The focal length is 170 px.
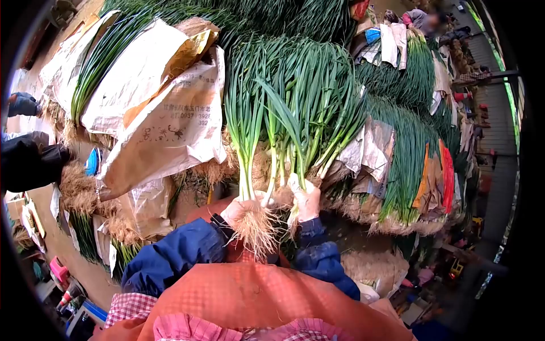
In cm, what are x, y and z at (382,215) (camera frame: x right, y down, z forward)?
(70.1, 33.3, 86.3)

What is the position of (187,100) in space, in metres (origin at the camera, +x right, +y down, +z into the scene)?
(-0.287, -0.214, 0.551)

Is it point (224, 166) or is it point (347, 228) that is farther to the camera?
point (347, 228)

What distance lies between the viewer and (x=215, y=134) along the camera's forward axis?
596mm

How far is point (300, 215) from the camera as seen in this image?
1.275ft

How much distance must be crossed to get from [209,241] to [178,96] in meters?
0.444

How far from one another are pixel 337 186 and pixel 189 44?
3.020 feet

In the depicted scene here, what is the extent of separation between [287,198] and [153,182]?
3.221 ft

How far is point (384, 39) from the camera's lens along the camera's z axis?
1.027 meters

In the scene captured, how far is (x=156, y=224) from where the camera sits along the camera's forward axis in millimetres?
1014

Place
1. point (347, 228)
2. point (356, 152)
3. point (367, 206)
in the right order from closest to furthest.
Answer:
point (356, 152)
point (367, 206)
point (347, 228)

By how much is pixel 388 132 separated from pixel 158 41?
130.0 cm

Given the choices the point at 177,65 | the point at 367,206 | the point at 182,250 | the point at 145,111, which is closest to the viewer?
the point at 182,250

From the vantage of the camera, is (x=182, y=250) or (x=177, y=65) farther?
(x=177, y=65)

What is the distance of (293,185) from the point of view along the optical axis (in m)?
0.409

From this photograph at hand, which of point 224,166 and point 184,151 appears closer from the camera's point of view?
point 184,151

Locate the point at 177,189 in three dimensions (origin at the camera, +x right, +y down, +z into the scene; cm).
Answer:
(-64.4, 20.6, 110.3)

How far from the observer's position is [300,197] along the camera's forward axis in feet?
1.300

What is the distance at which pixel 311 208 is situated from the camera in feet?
1.246

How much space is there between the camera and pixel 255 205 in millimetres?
394

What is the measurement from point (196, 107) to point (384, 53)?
153.1 cm

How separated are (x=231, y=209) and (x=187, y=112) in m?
0.396

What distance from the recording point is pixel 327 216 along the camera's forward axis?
1.390m
